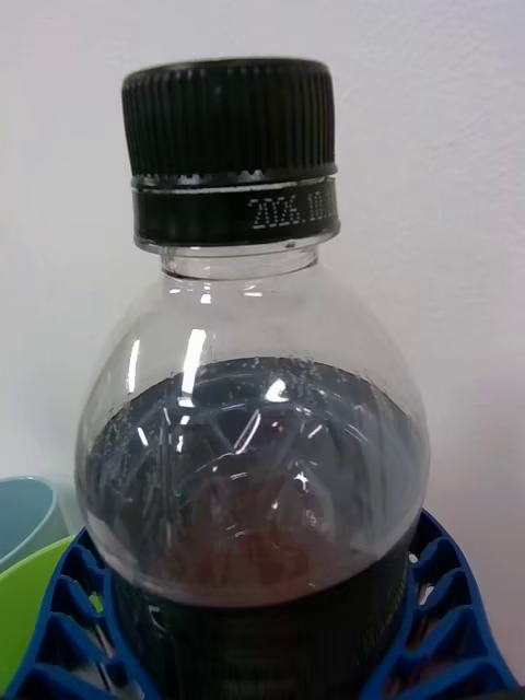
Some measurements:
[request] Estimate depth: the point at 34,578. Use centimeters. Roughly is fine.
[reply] About 31cm.
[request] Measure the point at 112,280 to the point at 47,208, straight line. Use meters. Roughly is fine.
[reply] About 0.07m.
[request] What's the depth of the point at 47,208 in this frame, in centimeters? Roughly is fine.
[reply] About 33cm.
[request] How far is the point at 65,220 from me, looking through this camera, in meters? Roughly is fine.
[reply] About 0.33m.
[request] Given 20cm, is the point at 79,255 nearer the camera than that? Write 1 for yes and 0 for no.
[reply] 0
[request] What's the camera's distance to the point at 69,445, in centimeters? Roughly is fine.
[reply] About 41cm.
